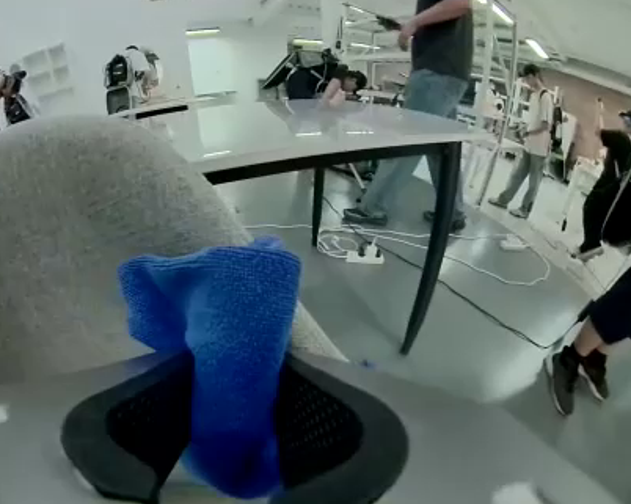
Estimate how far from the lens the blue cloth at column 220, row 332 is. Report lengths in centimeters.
8.2 centimeters
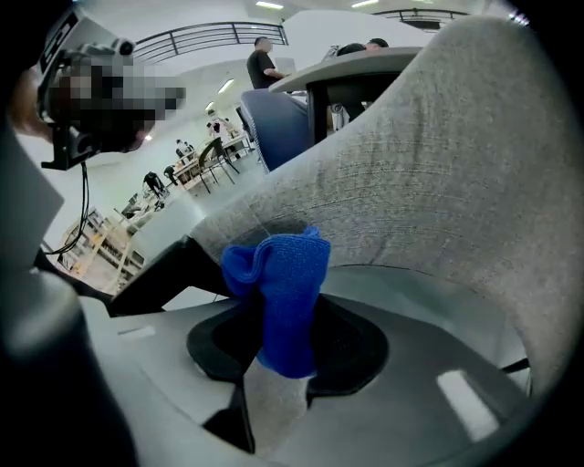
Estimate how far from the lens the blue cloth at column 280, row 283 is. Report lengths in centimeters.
8.1 centimeters
